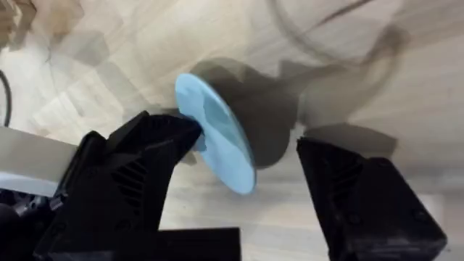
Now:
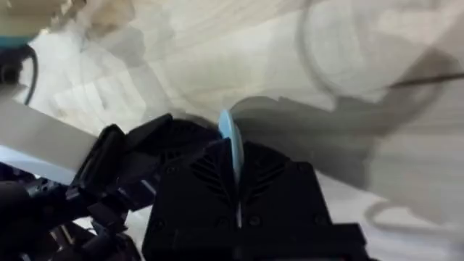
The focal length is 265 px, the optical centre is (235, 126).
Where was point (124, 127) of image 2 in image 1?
[103, 131]
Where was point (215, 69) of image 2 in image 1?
[167, 46]
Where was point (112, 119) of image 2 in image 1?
[90, 125]
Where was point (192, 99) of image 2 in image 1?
[155, 84]
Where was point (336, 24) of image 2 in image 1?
out of view
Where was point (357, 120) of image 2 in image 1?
[304, 63]
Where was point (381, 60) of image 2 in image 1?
out of view
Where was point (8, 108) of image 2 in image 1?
out of view
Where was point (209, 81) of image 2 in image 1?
[166, 61]
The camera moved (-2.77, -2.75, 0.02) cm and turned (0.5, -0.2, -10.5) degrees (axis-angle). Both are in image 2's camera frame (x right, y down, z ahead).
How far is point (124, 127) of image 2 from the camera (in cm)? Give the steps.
In image 1: (103, 131)
Lens distortion: small
Without the rotation = (103, 131) rotated by (-0.5, 0.2, 10.5) degrees = (105, 109)
Shift in x = 105 - 124 = -19 px
Pixels from centre = 105 - 235 = -130 px
Depth = (focal length · move right - pixels from centre · move ahead) / shift = (265 · (-2.77) - (-130) · 0.02) / (-19) = (-734.05 - (-2.6)) / (-19) = -731.45 / (-19) = 38.5 cm
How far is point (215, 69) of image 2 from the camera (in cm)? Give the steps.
In image 1: (167, 46)
Lens distortion: small
Without the rotation = (167, 46) rotated by (-0.5, 0.2, 10.5) degrees = (184, 38)
Shift in x = 184 - 215 = -31 px
Pixels from centre = 184 - 235 = -51 px
Depth = (focal length · move right - pixels from centre · move ahead) / shift = (265 · (-2.77) - (-51) · 0.02) / (-31) = (-734.05 - (-1.02)) / (-31) = -733.03 / (-31) = 23.6 cm
